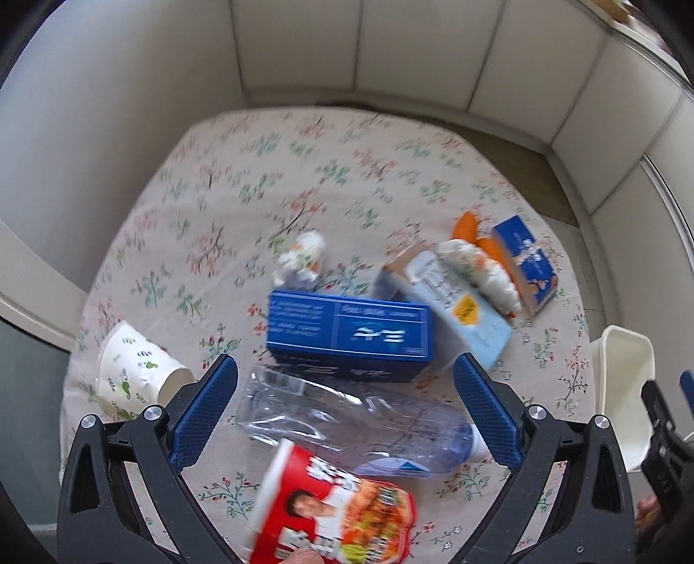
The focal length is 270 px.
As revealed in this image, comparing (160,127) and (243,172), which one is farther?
(160,127)

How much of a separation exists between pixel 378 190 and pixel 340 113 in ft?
0.541

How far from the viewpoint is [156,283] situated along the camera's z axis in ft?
0.739

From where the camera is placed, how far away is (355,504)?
0.102 metres

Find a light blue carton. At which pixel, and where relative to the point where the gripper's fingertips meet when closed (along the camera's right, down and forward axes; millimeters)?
(460, 313), offset (89, -12, 66)

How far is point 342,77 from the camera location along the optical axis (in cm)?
68.4

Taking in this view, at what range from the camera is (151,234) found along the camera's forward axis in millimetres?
246

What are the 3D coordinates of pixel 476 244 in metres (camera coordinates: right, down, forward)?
(0.129, -0.040, 0.243)

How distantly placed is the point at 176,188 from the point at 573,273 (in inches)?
21.01

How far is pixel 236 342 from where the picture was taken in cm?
20.9

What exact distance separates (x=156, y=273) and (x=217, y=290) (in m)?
0.081

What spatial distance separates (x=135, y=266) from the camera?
0.230 metres

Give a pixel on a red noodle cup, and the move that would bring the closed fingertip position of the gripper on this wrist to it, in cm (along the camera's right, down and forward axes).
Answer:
[334, 503], offset (-0.6, 7.4, -3.1)

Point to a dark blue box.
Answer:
(347,330)

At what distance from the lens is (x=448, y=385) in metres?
0.204

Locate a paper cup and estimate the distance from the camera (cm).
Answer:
(135, 369), 14.4 cm

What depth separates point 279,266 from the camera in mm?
217

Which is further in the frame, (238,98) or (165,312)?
(238,98)

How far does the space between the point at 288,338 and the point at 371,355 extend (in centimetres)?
5.2

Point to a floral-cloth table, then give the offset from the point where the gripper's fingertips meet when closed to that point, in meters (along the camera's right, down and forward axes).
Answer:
[260,182], offset (-0.095, -0.147, 0.141)

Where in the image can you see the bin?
[625,373]

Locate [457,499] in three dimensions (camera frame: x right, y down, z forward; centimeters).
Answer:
(9.5, 18.4, 15.9)
